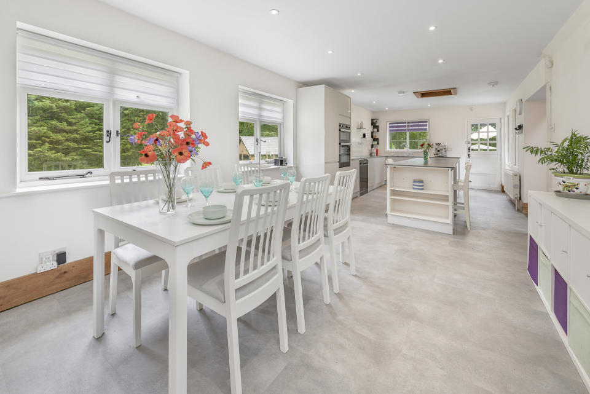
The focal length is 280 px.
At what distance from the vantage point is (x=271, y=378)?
1.35 m

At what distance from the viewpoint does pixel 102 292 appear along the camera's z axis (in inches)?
64.7

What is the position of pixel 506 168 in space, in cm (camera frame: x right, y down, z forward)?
(546, -75, 710)

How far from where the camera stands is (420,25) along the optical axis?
2949 millimetres

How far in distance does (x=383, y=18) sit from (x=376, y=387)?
10.3 feet

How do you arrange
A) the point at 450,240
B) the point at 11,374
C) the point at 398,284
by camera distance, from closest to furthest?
the point at 11,374
the point at 398,284
the point at 450,240

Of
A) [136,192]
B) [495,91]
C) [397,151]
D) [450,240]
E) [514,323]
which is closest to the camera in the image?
[514,323]

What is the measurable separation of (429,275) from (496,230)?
210cm

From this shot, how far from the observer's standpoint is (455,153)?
823 centimetres

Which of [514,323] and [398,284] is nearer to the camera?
[514,323]

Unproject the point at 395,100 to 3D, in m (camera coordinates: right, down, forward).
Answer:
(2.59, -2.49, 7.10)

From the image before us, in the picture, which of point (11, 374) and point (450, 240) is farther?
point (450, 240)

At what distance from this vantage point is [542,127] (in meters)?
4.86

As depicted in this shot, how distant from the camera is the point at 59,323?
5.98 feet

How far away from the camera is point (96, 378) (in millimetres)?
1358

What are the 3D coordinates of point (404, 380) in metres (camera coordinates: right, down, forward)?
(0.53, 0.89, 1.34)

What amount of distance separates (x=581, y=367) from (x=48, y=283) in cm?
347

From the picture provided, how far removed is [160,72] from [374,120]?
24.9 feet

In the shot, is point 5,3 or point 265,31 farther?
point 265,31

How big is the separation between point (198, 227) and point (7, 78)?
6.51ft

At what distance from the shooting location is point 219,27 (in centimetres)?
296

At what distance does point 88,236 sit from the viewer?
2.47 m

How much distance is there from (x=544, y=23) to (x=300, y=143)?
3541mm
